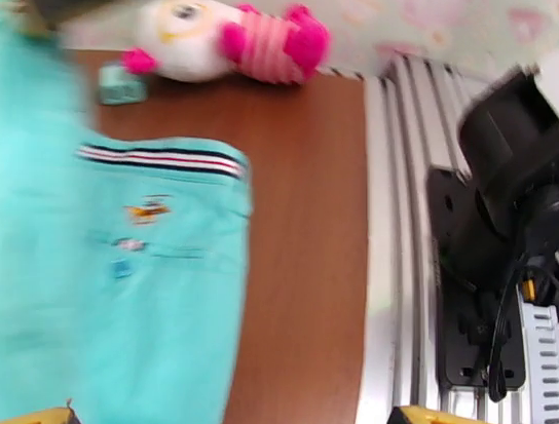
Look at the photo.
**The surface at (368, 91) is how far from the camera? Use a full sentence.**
The surface at (368, 91) lies at roughly 0.443 metres from the camera.

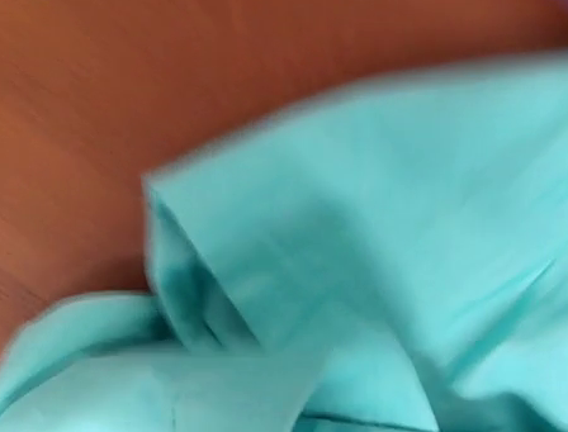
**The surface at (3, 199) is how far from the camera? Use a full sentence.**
The surface at (3, 199) lies at roughly 0.192 metres from the camera.

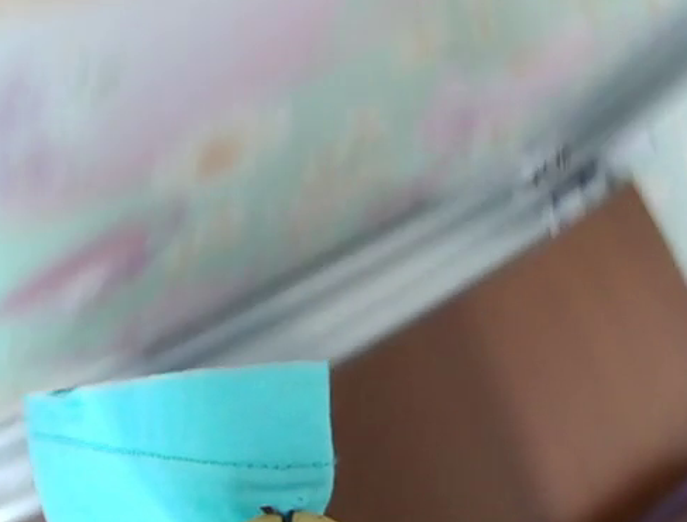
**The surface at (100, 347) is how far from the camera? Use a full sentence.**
The surface at (100, 347) lies at roughly 0.255 metres from the camera.

